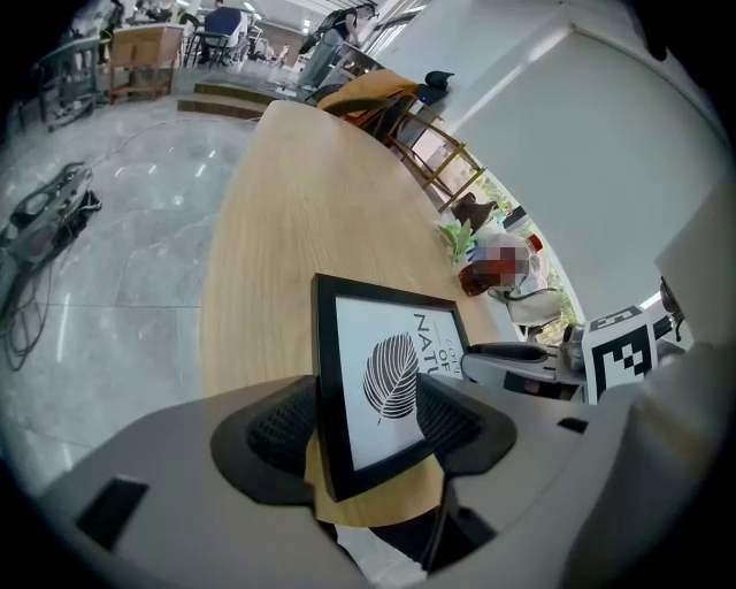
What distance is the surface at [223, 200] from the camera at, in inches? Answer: 5.0 inches
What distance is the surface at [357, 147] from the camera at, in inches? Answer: 15.7 inches
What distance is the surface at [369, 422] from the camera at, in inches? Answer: 4.3 inches
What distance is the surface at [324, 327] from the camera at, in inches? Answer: 5.0 inches
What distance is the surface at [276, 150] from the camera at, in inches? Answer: 8.0 inches
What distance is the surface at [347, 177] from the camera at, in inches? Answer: 10.6 inches
